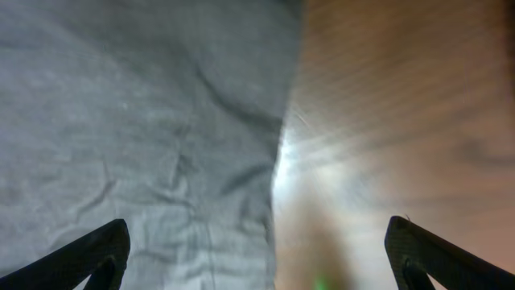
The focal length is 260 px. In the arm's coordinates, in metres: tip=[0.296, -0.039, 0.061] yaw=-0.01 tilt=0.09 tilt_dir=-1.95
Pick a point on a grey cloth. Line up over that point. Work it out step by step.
Grey cloth: pixel (146, 81)
Where the gripper would land: (259, 141)
Gap right in the image: about -0.063 m
Gap up in the image: about 0.036 m
Image right, in the arm's axes = (cos(yaw), sin(yaw)) = (cos(-0.01), sin(-0.01)) = (1.000, -0.010)
Image up, in the arm's axes = (-sin(yaw), cos(yaw)) = (0.010, 1.000)
Move = gap right * image right + gap up * image up = -0.063 * (1.000, -0.010) + 0.036 * (0.010, 1.000) = (-0.063, 0.037) m
New position = tip + move = (0.296, -0.039) + (-0.063, 0.037) = (0.233, -0.002) m
Distance to move = sqrt((-0.063)^2 + 0.037^2) = 0.073 m
Lined up before moving (within 0.02 m)? 0.073 >= 0.02, so no
